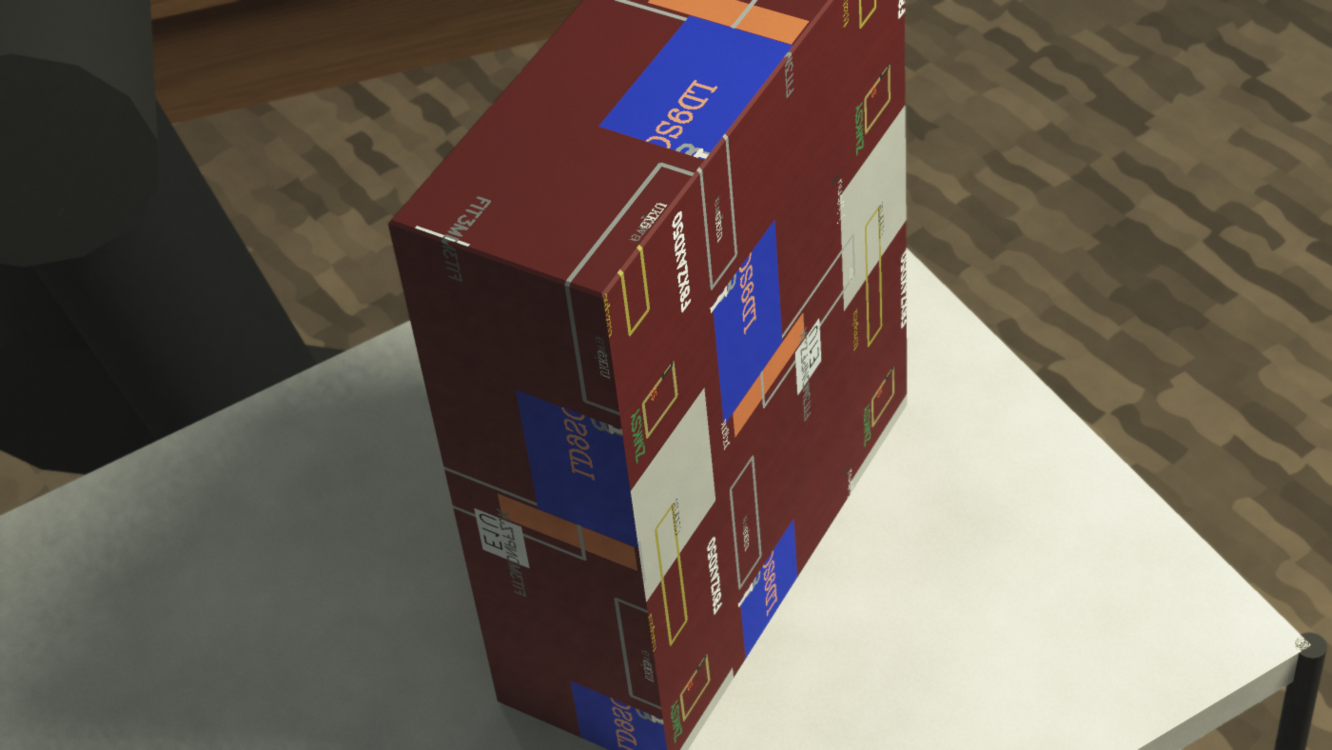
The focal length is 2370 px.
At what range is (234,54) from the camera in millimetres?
2487

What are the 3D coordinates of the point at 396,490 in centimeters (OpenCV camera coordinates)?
(-8.7, 3.7, 76.6)

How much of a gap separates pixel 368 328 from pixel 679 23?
1.645 m

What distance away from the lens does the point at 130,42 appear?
0.903 m

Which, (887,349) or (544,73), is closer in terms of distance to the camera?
(544,73)

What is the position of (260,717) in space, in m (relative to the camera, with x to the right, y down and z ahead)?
(-0.122, 0.102, 0.710)

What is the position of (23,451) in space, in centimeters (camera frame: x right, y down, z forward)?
(-30.6, 3.6, 112.8)

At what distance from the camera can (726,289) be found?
60.3cm

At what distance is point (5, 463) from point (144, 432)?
1069 millimetres

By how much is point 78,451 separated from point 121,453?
0.79 inches

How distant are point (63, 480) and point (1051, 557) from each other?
154.5 centimetres

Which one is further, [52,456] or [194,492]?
[52,456]

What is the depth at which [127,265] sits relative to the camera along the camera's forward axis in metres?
0.959

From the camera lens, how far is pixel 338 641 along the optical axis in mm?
727

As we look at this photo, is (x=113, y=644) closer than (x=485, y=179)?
No

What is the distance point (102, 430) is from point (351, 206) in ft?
4.027

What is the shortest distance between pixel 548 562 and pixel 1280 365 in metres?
1.577

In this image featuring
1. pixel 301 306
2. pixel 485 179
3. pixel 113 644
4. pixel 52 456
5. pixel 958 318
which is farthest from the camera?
pixel 301 306

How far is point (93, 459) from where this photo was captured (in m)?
1.140

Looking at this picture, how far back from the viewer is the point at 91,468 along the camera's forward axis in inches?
45.06

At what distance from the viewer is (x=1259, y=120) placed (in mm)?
2318

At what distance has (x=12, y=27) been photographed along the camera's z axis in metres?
0.864

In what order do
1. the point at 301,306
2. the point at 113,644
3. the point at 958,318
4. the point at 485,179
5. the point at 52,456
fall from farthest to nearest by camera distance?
the point at 301,306 → the point at 52,456 → the point at 958,318 → the point at 113,644 → the point at 485,179
